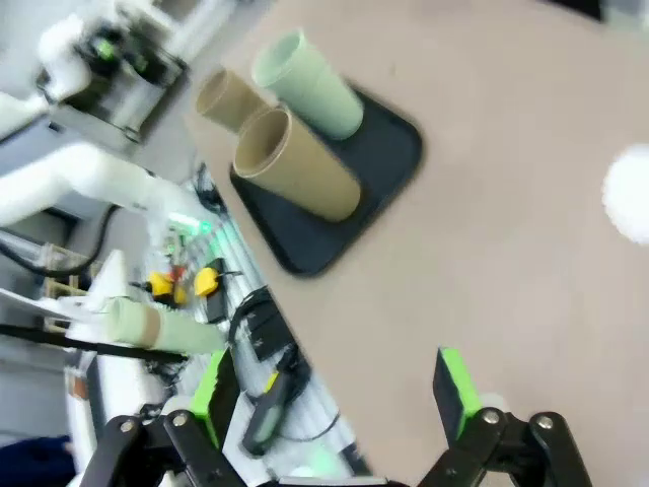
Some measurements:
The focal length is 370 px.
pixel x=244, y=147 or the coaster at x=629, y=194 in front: coaster at x=629, y=194
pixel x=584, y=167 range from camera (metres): 0.316
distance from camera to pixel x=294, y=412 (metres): 0.616
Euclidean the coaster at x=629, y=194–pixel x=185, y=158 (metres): 3.055
